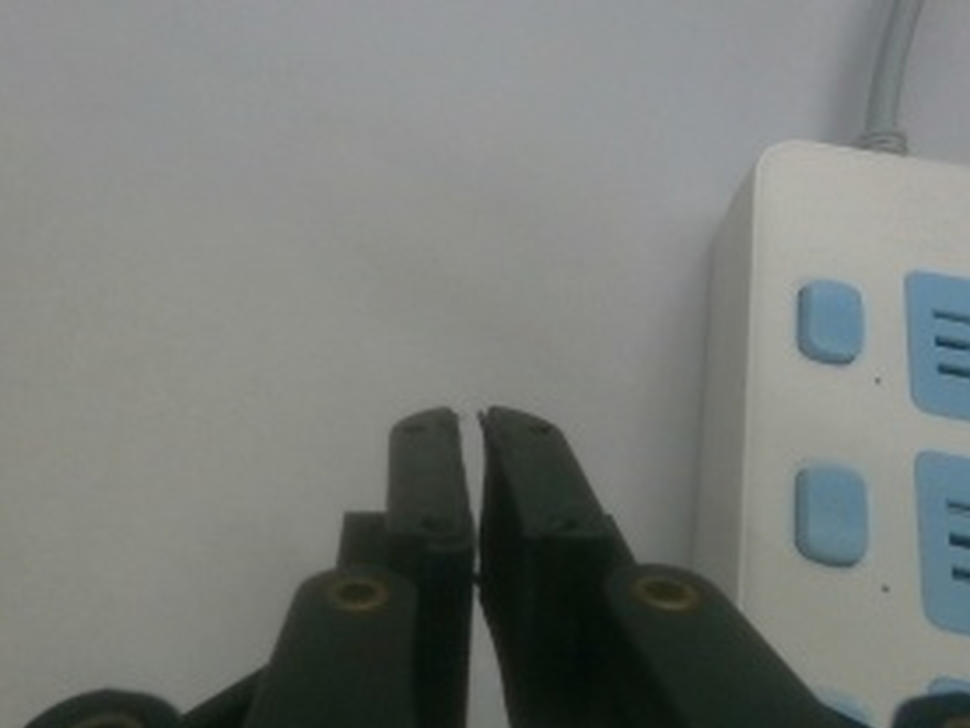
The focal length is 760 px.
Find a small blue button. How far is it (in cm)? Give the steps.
Location: (831, 327)
Edges: (800, 322), (863, 322)
Apparent span = 863 - 800 = 63 px
Actual span ≈ 1.3 cm
Distance from the camera = focal length * actual span / apparent span = 760 * 1.3 / 63 = 15.7 cm
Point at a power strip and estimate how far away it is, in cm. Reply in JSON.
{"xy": [915, 533], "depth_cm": 13.7}
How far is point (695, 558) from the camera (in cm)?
16.2
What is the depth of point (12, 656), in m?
0.16
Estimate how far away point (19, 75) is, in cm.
22.3
